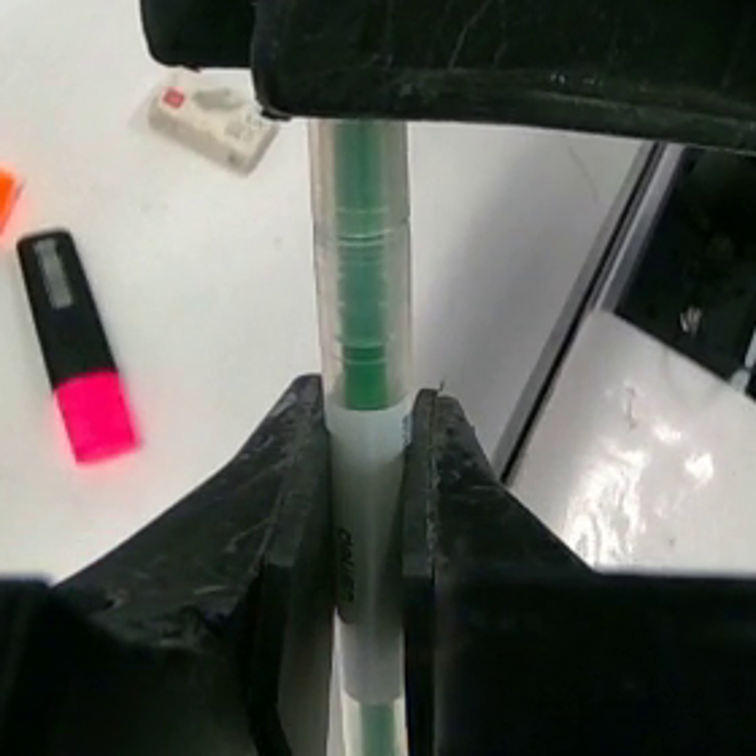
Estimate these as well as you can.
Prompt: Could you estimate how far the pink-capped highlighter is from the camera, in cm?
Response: Estimated at 42.6 centimeters.

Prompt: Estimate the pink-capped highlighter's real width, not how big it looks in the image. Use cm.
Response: 2.6 centimeters, roughly.

